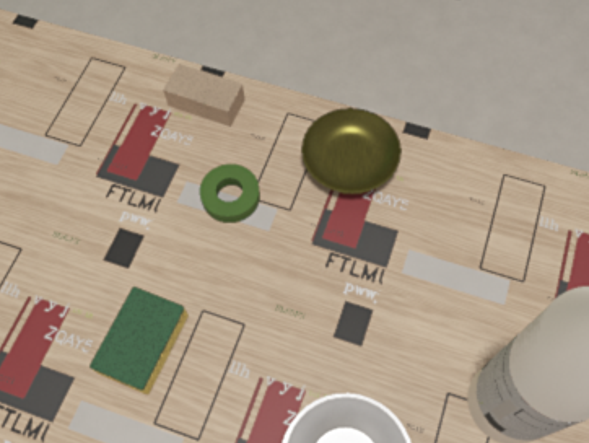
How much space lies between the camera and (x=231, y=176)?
30.26 inches

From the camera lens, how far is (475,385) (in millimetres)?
634

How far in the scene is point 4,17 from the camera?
91.5cm

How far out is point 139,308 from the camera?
2.245ft

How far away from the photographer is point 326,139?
0.805 meters

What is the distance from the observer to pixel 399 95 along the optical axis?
5.527ft

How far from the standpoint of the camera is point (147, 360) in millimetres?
659

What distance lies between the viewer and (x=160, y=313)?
68.1cm
